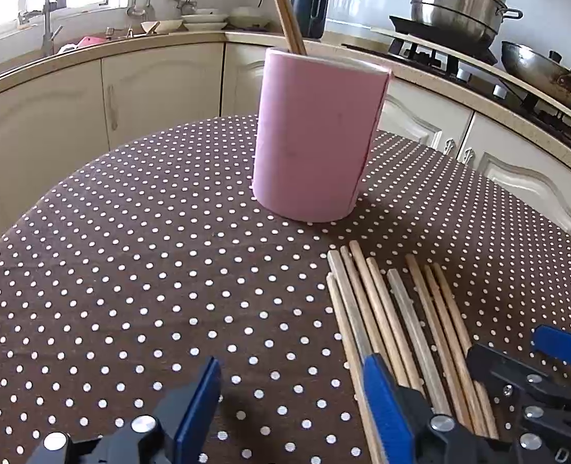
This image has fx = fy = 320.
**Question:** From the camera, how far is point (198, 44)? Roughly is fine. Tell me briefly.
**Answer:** 87 cm.

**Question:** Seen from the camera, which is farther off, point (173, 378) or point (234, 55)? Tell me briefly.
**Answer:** Point (234, 55), I'd say.

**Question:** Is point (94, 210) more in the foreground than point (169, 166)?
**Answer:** Yes

